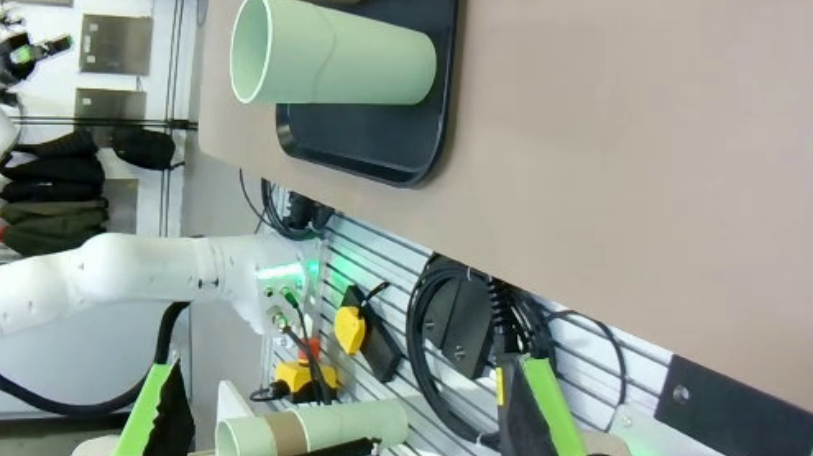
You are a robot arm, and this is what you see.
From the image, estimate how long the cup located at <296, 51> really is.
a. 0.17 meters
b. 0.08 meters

a

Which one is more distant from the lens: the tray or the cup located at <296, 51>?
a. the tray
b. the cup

a

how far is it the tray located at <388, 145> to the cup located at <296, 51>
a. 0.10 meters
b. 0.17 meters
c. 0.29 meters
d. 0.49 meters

b

